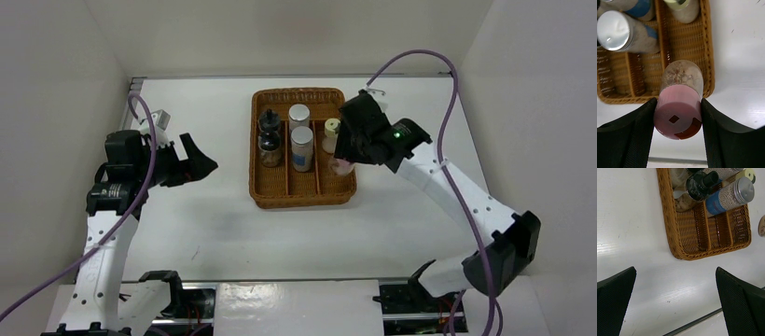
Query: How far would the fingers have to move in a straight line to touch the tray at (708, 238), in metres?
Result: 0.244
